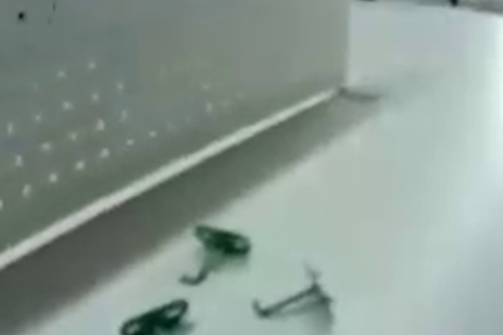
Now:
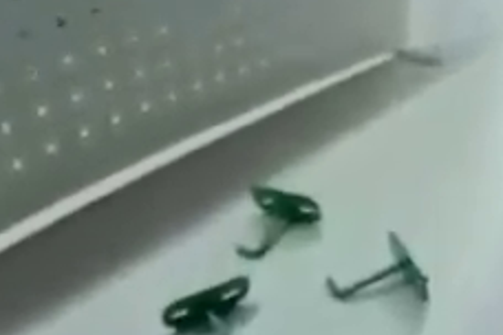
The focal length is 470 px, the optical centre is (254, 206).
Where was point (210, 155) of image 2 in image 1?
[162, 194]
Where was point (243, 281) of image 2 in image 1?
[183, 302]
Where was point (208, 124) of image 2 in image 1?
[160, 166]
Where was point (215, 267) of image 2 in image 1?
[162, 291]
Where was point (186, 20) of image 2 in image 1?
[140, 76]
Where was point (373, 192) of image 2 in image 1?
[300, 227]
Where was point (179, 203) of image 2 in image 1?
[135, 237]
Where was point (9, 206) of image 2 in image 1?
out of view
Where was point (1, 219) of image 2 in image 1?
out of view
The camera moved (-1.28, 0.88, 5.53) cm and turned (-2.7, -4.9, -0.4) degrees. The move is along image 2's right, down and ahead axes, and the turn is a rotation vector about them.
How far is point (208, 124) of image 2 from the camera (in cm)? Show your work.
Match in image 1: (160, 166)
Lens distortion: small
Without the rotation = (160, 166) rotated by (2.7, 4.9, 0.4) degrees = (201, 144)
Shift in y = 144 - 124 = 20 px
Pixels from centre = 144 - 206 = -62 px
Depth = (focal length * move down - pixels from centre * move ahead) / shift = (470 * 0.88 - (-62) * 5.53) / 20 = (413.6 - (-342.86)) / 20 = 756.46 / 20 = 37.8 cm
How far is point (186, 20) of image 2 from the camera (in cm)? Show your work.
Match in image 1: (140, 76)
Lens distortion: too large to triangulate
Estimated depth ≈ 32.7 cm
